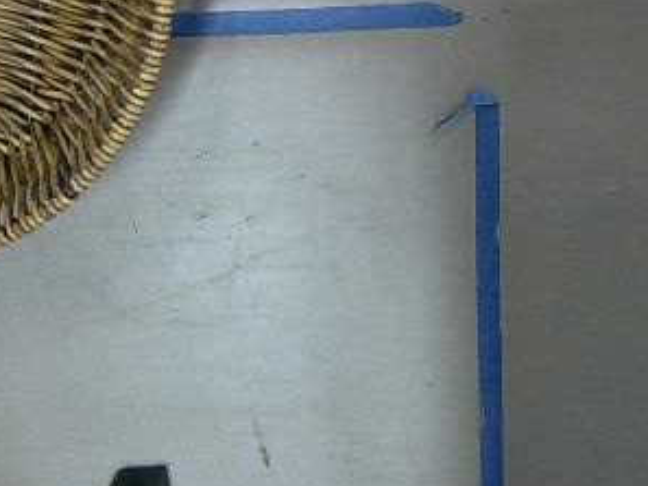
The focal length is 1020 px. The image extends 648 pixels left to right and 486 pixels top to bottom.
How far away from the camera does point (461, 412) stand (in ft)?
1.486

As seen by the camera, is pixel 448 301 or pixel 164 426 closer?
pixel 448 301

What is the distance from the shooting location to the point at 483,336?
44.1 centimetres

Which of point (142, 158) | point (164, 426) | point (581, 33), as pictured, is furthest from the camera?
point (164, 426)

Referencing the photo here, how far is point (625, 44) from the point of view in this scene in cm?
39.4

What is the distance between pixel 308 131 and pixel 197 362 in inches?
4.59

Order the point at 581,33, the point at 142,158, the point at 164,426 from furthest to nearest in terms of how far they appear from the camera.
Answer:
the point at 164,426 → the point at 142,158 → the point at 581,33

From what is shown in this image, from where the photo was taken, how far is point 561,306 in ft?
1.418

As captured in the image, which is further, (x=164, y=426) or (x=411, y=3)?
(x=164, y=426)

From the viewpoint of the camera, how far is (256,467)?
1.549ft

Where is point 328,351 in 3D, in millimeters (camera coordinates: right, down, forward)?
(2, 47, 450)

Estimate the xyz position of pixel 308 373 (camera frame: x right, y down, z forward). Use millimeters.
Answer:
(-6, 57, 455)

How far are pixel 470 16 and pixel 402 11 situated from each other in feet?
0.088

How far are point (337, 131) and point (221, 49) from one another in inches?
2.27

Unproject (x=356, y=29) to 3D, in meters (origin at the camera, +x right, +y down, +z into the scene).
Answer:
(0.013, -0.086, 0.404)

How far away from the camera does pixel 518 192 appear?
418mm

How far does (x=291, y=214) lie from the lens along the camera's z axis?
0.432m

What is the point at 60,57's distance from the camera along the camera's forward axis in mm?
412

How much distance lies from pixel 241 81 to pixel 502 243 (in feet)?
0.419

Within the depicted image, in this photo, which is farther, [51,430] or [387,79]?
[51,430]

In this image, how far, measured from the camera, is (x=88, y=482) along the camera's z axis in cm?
48.3

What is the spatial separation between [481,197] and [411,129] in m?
0.041

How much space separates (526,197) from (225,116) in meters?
0.129
